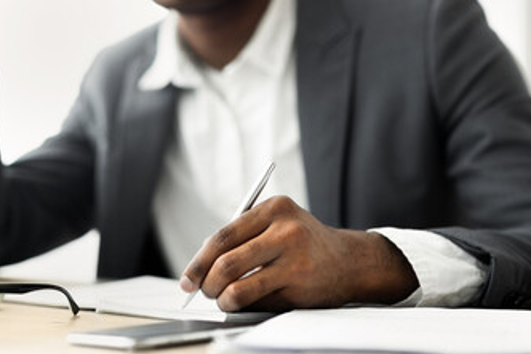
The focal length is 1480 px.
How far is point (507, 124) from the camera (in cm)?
164.5
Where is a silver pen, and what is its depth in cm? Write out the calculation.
Location: (243, 209)
Opposite edges: (183, 308), (274, 162)
Span in the image = √((274 - 183)² + (308 - 162)²) = 172 px
Physical span ≈ 13.0 cm
Distance = focal length × physical span / span in the image = 1480 × 13.0 / 172 = 111.9 cm
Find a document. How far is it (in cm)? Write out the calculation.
Location: (138, 301)
Opposite edges: (7, 295), (272, 314)
Span in the image = √((272 - 7)² + (314 - 295)²) = 266 px
Physical span ≈ 22.4 cm
Distance = focal length × physical span / span in the image = 1480 × 22.4 / 266 = 124.6 cm
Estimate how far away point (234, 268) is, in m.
1.12
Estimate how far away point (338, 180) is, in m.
1.72
